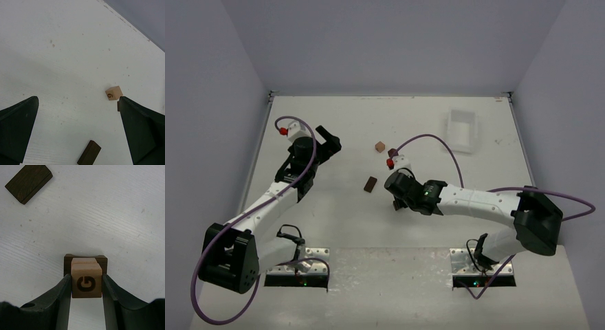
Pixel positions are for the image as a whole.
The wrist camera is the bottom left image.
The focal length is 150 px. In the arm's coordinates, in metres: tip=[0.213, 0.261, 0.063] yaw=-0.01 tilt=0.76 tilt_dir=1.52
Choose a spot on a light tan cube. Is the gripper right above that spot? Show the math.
Light tan cube: pixel (86, 282)
Spot straight below the gripper: (87, 274)
Offset right in the picture ≈ -0.002 m
Offset up in the picture ≈ -0.004 m
Picture right, in the arm's axes = (cos(yaw), sin(yaw)) = (cos(-0.01), sin(-0.01)) = (1.000, -0.010)
Picture up, in the arm's axes = (-sin(yaw), cos(yaw)) = (0.010, 1.000)
Move = offset right * picture right + offset up * picture up = -0.002 * (1.000, -0.010) + (-0.004) * (0.010, 1.000) = (-0.002, -0.004) m
New position = tip + move = (0.213, 0.261) + (-0.002, -0.004) = (0.211, 0.257) m
Distance to move = sqrt((-0.002)^2 + (-0.004)^2) = 0.004 m
Lined up (within 0.02 m)? 0.004 < 0.02, so yes
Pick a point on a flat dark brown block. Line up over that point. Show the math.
Flat dark brown block: pixel (28, 182)
Spot straight below the gripper: (87, 274)
Offset right in the picture ≈ -0.075 m
Offset up in the picture ≈ 0.109 m
Picture right, in the arm's axes = (cos(yaw), sin(yaw)) = (cos(-0.01), sin(-0.01)) = (1.000, -0.010)
Picture up, in the arm's axes = (-sin(yaw), cos(yaw)) = (0.010, 1.000)
Move = offset right * picture right + offset up * picture up = -0.075 * (1.000, -0.010) + 0.109 * (0.010, 1.000) = (-0.074, 0.110) m
New position = tip + move = (0.213, 0.261) + (-0.074, 0.110) = (0.139, 0.371) m
Distance to move = sqrt((-0.074)^2 + 0.110^2) = 0.133 m
Lined up before moving (within 0.02 m)? 0.133 >= 0.02, so no
